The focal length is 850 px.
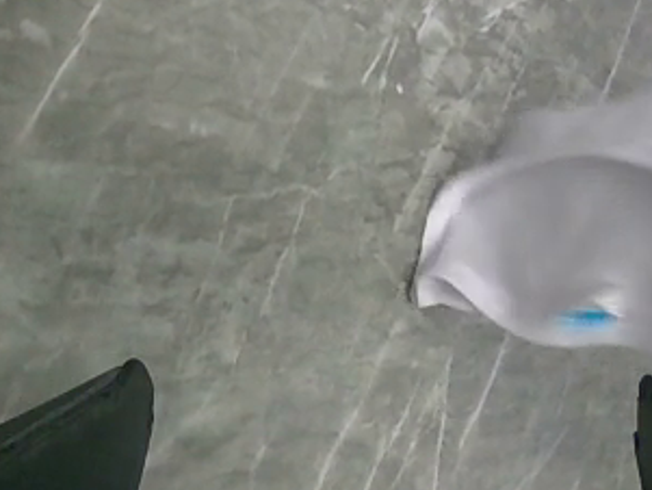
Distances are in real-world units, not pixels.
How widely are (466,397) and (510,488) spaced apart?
2.82 inches

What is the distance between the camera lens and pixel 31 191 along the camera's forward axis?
0.828ft

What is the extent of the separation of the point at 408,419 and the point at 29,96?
21.2 centimetres

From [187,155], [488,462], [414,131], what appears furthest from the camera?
[488,462]

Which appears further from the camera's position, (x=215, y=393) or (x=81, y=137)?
(x=215, y=393)

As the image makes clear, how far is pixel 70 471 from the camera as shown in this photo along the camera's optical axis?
0.391 feet

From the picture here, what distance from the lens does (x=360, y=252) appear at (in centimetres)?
35.0

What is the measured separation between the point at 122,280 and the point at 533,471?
0.281 m

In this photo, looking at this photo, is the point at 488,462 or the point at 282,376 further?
the point at 488,462

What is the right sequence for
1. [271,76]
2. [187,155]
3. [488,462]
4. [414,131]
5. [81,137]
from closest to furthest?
[81,137]
[187,155]
[271,76]
[414,131]
[488,462]

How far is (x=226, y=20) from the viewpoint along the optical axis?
0.973ft

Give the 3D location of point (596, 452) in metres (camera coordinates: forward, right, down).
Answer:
(0.513, 0.170, 0.130)

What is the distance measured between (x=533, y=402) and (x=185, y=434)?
0.228 meters

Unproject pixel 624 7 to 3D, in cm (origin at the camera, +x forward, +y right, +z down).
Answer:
(50.1, 18.0, -14.3)

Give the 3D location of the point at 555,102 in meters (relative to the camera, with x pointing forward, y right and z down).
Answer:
(0.450, 0.124, -0.076)

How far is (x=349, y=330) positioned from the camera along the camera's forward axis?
347 millimetres

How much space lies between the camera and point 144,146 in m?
0.277

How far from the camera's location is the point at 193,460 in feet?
0.973

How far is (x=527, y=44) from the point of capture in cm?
42.7

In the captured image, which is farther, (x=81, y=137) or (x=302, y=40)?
(x=302, y=40)

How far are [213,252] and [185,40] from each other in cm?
7.0

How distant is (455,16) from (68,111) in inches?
7.64

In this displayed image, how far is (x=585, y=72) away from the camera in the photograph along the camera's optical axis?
471mm
